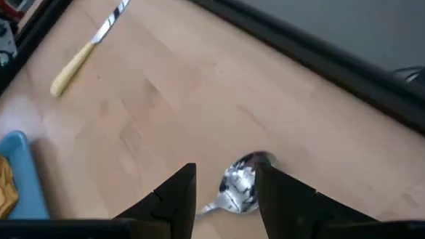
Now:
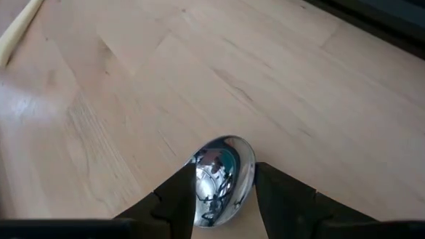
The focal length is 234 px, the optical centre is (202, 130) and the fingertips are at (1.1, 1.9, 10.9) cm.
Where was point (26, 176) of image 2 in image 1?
[83, 184]
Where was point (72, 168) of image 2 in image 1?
[125, 177]
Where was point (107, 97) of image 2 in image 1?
[154, 124]
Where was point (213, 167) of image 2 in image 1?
[252, 168]
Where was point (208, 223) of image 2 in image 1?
[244, 209]
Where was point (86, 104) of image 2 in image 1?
[136, 129]
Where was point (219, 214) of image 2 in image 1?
[252, 202]
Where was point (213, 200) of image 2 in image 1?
[250, 191]
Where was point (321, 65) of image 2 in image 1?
[312, 107]
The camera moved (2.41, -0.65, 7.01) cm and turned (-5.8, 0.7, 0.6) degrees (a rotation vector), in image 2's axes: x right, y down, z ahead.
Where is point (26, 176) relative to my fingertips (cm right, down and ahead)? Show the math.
Same point in image 1: (83, 184)
Lens distortion: small
Without the rotation = (83, 184) rotated by (5.8, -0.7, -0.6) degrees = (82, 161)
Parallax in x = 82 − 26 = 56 px
Pixels from centre = 82 − 202 = -120 px
Depth = (focal length × move right − pixels from centre × move ahead) ÷ parallax = (234 × 2.41 − (-120) × 7.01) ÷ 56 = (563.94 − (-841.2)) ÷ 56 = 1405.14 ÷ 56 = 25.1 cm
Right of the camera ≈ -19.1 cm
Down from the camera ≈ 5.0 cm
Offset = (right, down, depth) − fingertips = (-19.1, 5.0, 25.1) − (1.1, 1.9, 10.9) = (-20.2, 3.1, 14.2) cm
Is that point where the fingertips would close? no
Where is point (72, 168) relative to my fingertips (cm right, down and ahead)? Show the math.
Same point in image 1: (125, 177)
Lens distortion: small
Without the rotation = (125, 177) rotated by (5.8, -0.7, -0.6) degrees = (123, 154)
Parallax in x = 123 − 72 = 51 px
Pixels from centre = 123 − 202 = -79 px
Depth = (focal length × move right − pixels from centre × move ahead) ÷ parallax = (234 × 2.41 − (-79) × 7.01) ÷ 51 = (563.94 − (-553.79)) ÷ 51 = 1117.73 ÷ 51 = 21.9 cm
Right of the camera = (x − centre x) × depth ÷ focal length = (72 − 202) × 21.9 ÷ 234 = -12.2 cm
Down from the camera = (y − centre y) × depth ÷ focal length = (168 − 130) × 21.9 ÷ 234 = 3.6 cm
Offset = (right, down, depth) − fingertips = (-12.2, 3.6, 21.9) − (1.1, 1.9, 10.9) = (-13.3, 1.7, 11.0) cm
Is that point where the fingertips would close? no
